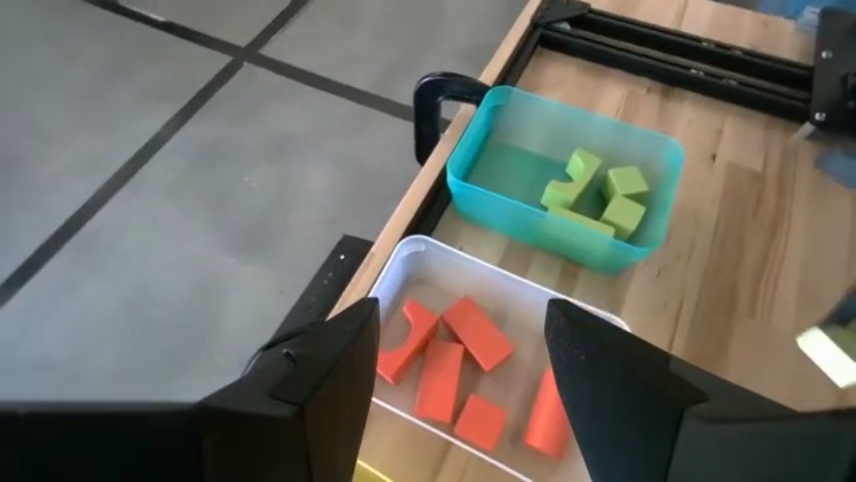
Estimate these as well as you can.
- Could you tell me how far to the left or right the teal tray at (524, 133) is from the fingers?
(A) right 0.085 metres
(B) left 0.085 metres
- A
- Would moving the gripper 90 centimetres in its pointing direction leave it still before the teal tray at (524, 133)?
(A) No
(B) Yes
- A
